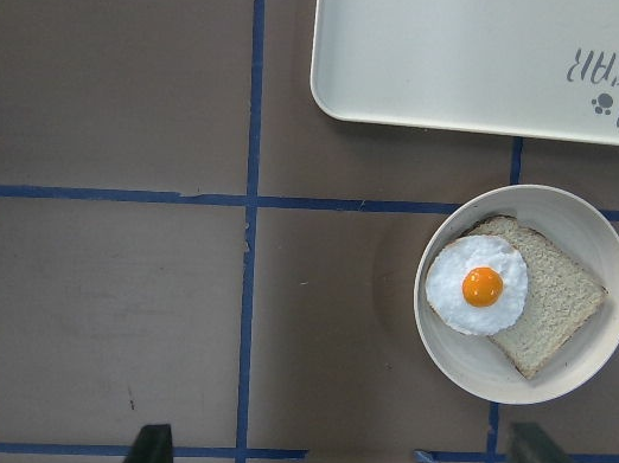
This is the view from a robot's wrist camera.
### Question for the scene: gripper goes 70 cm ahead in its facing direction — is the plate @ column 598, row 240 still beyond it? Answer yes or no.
No.

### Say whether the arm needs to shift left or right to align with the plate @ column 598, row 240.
Right.

